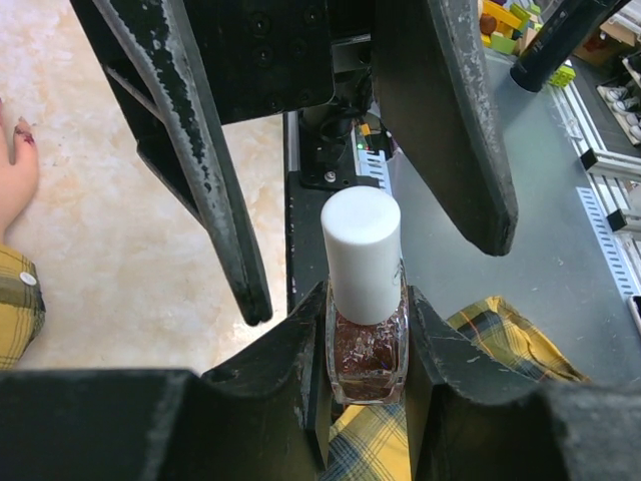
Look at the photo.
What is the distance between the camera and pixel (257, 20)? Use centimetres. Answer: Approx. 12.1 centimeters
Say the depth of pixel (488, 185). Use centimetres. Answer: Approx. 7.7 centimeters
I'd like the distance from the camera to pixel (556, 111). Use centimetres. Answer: Approx. 76.1 centimeters
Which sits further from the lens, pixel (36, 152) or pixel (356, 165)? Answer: Pixel (356, 165)
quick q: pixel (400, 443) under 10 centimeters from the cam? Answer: No
